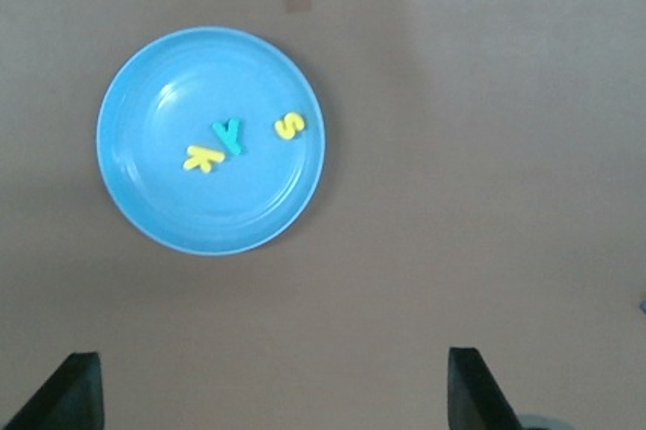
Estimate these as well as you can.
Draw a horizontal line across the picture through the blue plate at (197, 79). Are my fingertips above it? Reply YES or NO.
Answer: NO
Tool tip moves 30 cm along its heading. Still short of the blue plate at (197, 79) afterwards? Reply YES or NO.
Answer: YES
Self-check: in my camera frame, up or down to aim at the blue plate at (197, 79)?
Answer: up
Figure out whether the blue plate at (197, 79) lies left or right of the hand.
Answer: left
